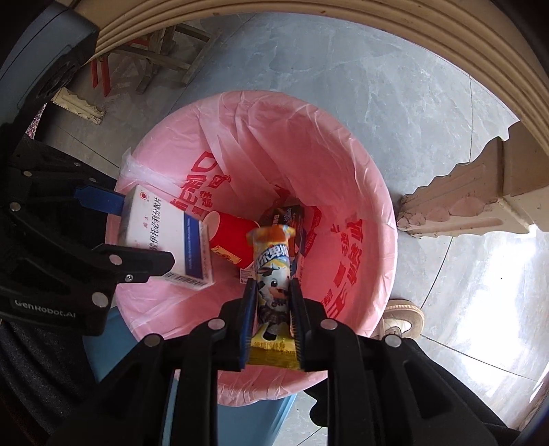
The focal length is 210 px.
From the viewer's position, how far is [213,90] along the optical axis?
0.471 m

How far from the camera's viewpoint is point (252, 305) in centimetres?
9.5

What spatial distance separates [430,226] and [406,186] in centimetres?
14.9

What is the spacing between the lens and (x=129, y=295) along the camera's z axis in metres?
0.173

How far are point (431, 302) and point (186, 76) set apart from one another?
2.865 ft

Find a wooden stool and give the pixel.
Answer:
[154,51]

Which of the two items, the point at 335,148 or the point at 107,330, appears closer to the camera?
the point at 335,148

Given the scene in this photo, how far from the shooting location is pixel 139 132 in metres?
0.529

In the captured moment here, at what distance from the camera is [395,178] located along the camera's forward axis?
1.195 ft

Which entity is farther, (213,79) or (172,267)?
(213,79)

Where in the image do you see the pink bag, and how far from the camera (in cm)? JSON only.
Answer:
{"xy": [377, 206], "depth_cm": 12.0}

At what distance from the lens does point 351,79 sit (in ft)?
1.278

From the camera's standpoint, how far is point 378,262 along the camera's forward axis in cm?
12.0

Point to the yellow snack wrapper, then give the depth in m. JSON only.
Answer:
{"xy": [272, 261], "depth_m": 0.110}

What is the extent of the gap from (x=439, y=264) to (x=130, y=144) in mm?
909

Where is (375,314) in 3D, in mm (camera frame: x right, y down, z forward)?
(66, 52, 115)

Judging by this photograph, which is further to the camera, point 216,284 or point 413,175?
point 413,175

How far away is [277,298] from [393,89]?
551 mm

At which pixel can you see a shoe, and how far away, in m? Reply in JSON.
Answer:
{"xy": [401, 319], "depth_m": 0.292}

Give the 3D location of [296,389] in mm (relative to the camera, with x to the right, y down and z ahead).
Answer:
(18, 114, 121)

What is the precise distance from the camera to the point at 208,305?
25.8 cm
